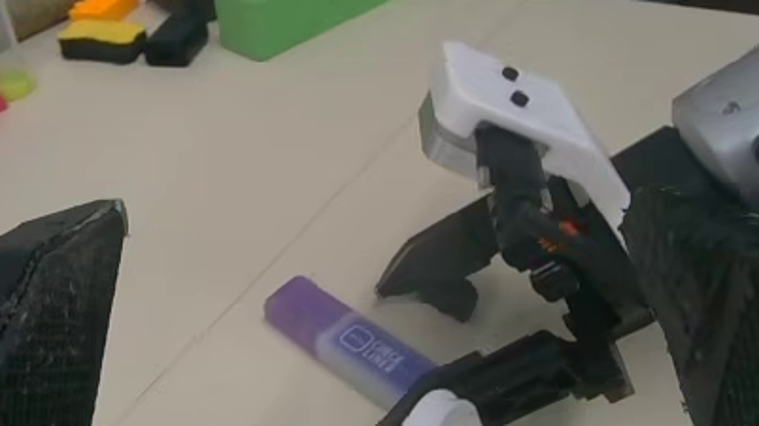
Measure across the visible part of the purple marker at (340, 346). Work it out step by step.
Real size: about 2.5 cm
Edge pixels: (328, 366), (361, 316)
Size in pixels = sqrt((361 - 328)^2 + (366 - 316)^2) = 60 px
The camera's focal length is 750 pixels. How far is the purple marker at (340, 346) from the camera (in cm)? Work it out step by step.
Depth = focal length * real size / size in pixels = 750 * 2.5 / 60 = 31.2 cm
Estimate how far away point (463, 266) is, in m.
0.321
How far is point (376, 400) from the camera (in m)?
0.297
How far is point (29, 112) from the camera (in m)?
0.548
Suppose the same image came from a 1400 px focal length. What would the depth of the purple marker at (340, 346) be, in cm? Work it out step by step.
Depth = focal length * real size / size in pixels = 1400 * 2.5 / 60 = 58.3 cm
